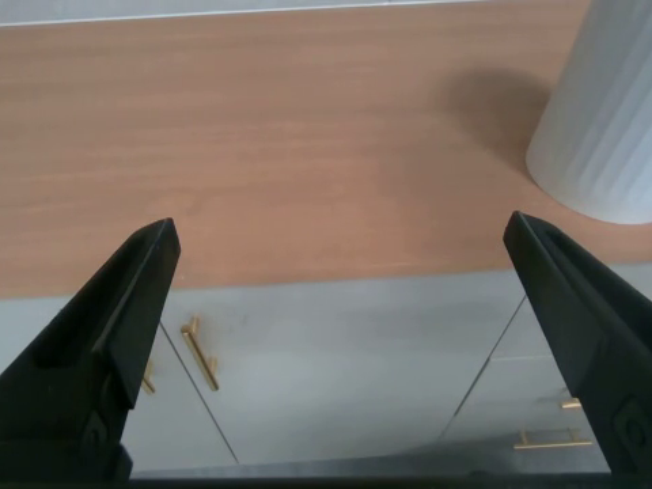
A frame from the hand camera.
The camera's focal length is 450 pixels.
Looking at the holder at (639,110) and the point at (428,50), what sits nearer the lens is the holder at (639,110).
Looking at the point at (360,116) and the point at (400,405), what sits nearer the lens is the point at (360,116).
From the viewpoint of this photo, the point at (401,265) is 0.426 meters away.
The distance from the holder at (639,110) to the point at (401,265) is 0.236 meters.
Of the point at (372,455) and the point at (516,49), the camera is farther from the point at (372,455).
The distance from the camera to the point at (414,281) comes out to 0.437 meters.
